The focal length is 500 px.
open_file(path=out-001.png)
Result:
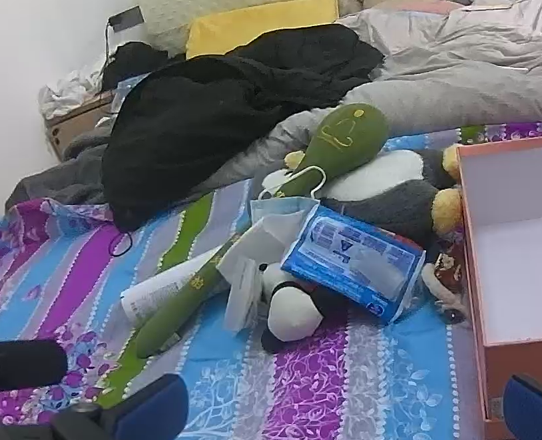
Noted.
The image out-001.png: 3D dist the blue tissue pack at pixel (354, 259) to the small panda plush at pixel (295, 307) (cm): 9.0
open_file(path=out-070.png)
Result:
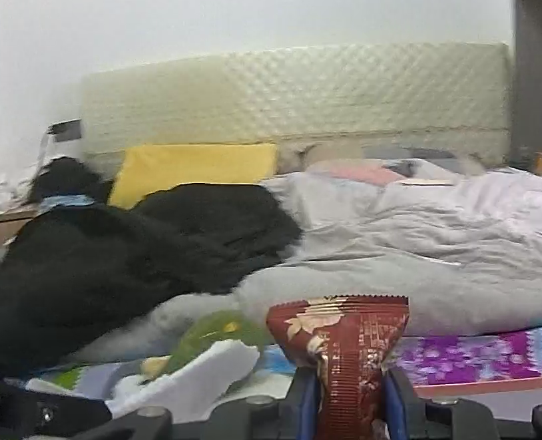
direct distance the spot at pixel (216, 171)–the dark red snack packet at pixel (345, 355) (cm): 172.1
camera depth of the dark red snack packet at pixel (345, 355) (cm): 13.3
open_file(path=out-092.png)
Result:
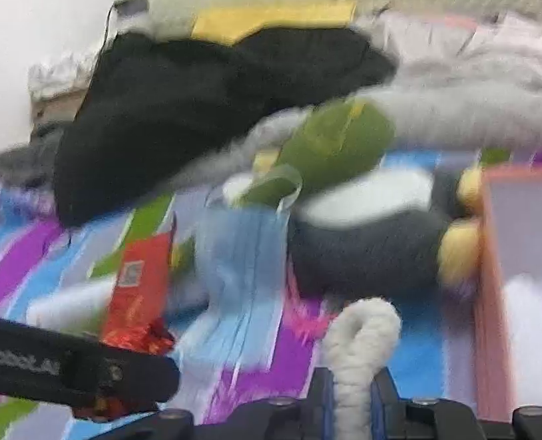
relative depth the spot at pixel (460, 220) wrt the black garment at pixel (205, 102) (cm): -25.2
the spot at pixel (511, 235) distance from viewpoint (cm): 42.6
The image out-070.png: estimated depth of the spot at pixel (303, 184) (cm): 118.1
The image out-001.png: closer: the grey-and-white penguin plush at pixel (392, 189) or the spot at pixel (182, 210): grey-and-white penguin plush at pixel (392, 189)
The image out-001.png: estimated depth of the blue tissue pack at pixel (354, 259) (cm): 54.5
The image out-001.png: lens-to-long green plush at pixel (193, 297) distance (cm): 60.5
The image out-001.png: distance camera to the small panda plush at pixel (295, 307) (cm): 51.1
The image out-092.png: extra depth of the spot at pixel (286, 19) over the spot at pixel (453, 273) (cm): 137.9
